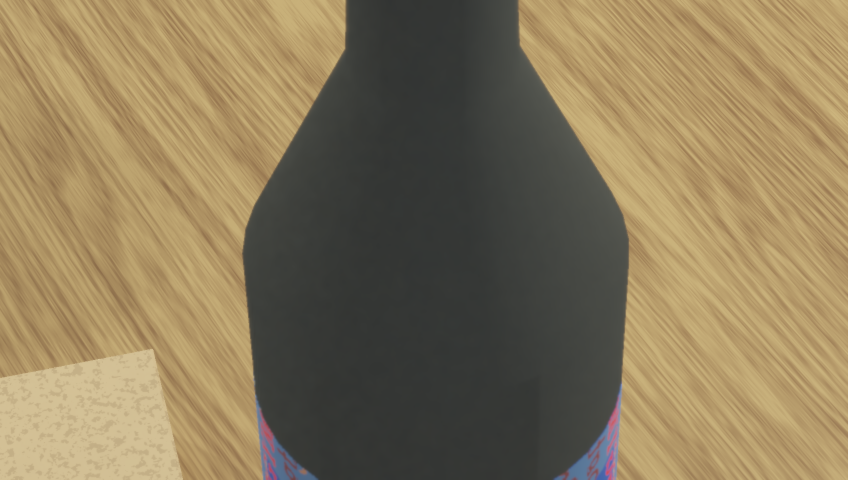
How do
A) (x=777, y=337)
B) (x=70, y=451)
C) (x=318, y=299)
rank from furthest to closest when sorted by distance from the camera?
(x=777, y=337) → (x=70, y=451) → (x=318, y=299)

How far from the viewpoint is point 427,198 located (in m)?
0.490

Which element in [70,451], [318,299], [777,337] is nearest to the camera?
[318,299]

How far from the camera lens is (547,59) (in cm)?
83.6

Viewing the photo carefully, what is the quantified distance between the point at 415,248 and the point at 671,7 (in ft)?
1.224

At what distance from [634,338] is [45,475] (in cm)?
17.4

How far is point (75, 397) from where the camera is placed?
0.703m

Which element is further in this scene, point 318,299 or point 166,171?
point 166,171

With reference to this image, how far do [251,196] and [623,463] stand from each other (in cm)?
14.5

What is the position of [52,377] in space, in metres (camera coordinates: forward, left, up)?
(0.708, 0.097, -0.036)

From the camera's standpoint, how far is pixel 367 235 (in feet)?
1.627

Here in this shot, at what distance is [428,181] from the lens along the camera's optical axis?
1.603 feet

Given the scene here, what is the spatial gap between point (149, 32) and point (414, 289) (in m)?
0.367

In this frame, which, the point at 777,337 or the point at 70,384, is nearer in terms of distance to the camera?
the point at 70,384

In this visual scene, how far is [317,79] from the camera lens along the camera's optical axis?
32.73 inches

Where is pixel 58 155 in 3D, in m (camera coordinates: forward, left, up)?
(0.811, 0.109, 0.025)

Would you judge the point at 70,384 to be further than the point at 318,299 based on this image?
Yes

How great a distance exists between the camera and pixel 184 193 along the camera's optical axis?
2.623ft

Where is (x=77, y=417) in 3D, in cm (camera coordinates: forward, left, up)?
(69.9, 8.9, -4.6)

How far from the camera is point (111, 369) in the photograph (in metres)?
0.709

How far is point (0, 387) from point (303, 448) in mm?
191

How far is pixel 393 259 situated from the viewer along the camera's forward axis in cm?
49.6

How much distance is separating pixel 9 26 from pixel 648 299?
226 mm
